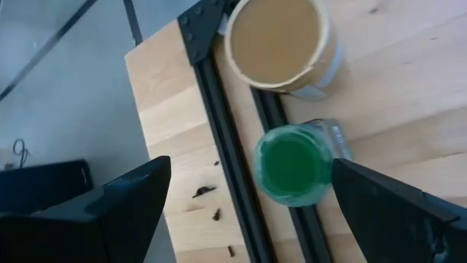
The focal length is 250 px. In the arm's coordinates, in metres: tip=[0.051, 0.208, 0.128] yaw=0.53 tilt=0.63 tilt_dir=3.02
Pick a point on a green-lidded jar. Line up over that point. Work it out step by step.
Green-lidded jar: at (298, 148)
Spot straight below the gripper: (275, 161)
Gap right in the picture ≈ 0.013 m
Gap up in the picture ≈ 0.008 m
Picture right, in the arm's axes = (cos(yaw), sin(yaw)) = (cos(0.53), sin(0.53)) = (0.863, 0.506)
Picture up, in the arm's axes = (-sin(yaw), cos(yaw)) = (-0.506, 0.863)
Move = gap right × picture right + gap up × picture up = 0.013 × (0.863, 0.506) + 0.008 × (-0.506, 0.863) = (0.007, 0.013) m
Goal = tip + move = (0.051, 0.208) + (0.007, 0.013) = (0.058, 0.221) m
Length of the move = √(0.007² + 0.013²) = 0.015 m
Lined up to begin with (within 0.02 m)? 0.015 < 0.02, so yes
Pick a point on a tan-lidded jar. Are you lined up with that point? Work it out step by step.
Tan-lidded jar: at (284, 50)
Spot straight below the gripper: (275, 161)
Gap right in the picture ≈ 0.008 m
Gap up in the picture ≈ 0.061 m
Picture right, in the arm's axes = (cos(yaw), sin(yaw)) = (cos(0.53), sin(0.53)) = (0.863, 0.506)
Picture up, in the arm's axes = (-sin(yaw), cos(yaw)) = (-0.506, 0.863)
Move = gap right × picture right + gap up × picture up = 0.008 × (0.863, 0.506) + 0.061 × (-0.506, 0.863) = (-0.024, 0.057) m
Goal = tip + move = (0.051, 0.208) + (-0.024, 0.057) = (0.027, 0.265) m
Length of the move = √((-0.024)² + 0.057²) = 0.062 m
Lined up (within 0.02 m)? 0.062 ≥ 0.02, so no
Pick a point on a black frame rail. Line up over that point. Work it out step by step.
Black frame rail: at (199, 20)
Spot straight below the gripper: (275, 161)
Gap right in the picture ≈ -0.114 m
Gap up in the picture ≈ 0.141 m
Picture right, in the arm's axes = (cos(yaw), sin(yaw)) = (cos(0.53), sin(0.53)) = (0.863, 0.506)
Picture up, in the arm's axes = (-sin(yaw), cos(yaw)) = (-0.506, 0.863)
Move = gap right × picture right + gap up × picture up = -0.114 × (0.863, 0.506) + 0.141 × (-0.506, 0.863) = (-0.170, 0.064) m
Goal = tip + move = (0.051, 0.208) + (-0.170, 0.064) = (-0.119, 0.272) m
Length of the move = √((-0.170)² + 0.064²) = 0.182 m
Lined up to begin with (within 0.02 m)? 0.182 ≥ 0.02, so no
